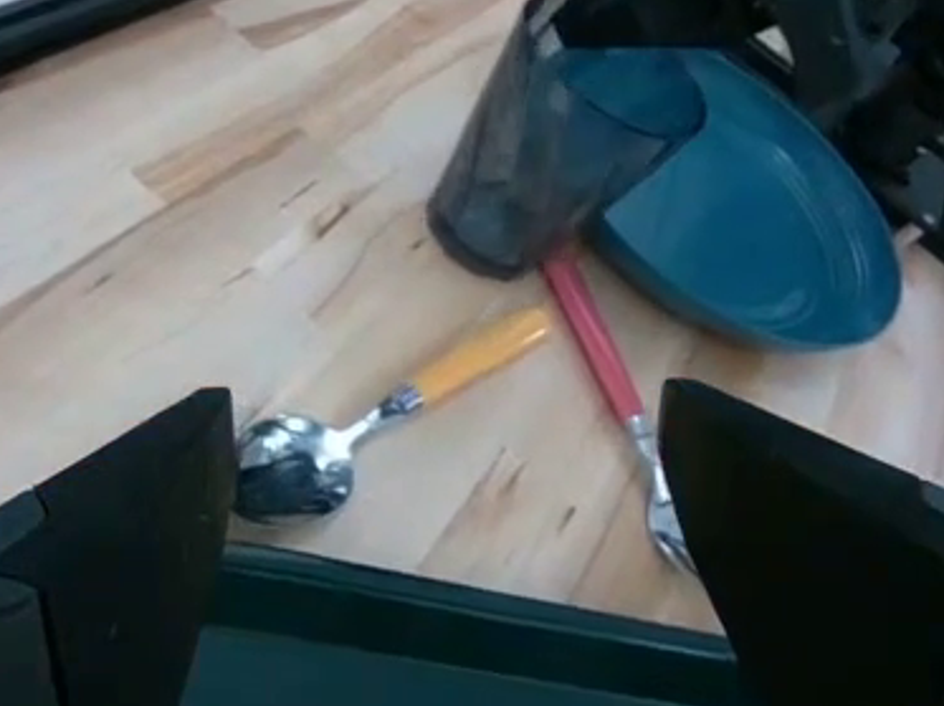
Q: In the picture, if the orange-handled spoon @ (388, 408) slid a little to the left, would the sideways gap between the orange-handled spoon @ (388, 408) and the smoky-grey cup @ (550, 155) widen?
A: Yes
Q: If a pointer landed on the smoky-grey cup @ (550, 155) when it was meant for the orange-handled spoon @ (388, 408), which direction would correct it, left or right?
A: Left
